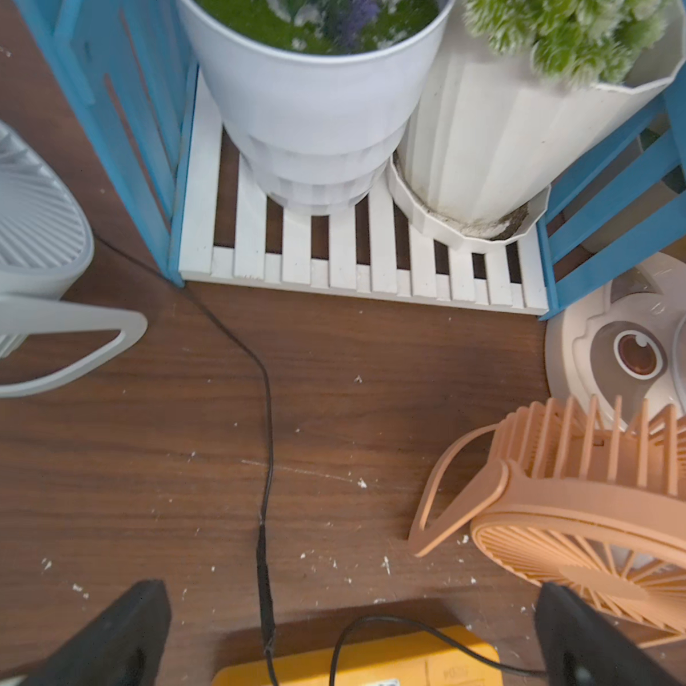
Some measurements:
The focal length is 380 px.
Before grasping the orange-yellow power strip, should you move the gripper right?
Yes.
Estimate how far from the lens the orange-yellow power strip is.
Around 21.0 cm.
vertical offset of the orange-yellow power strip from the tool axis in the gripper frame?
The orange-yellow power strip is 14.1 cm down.
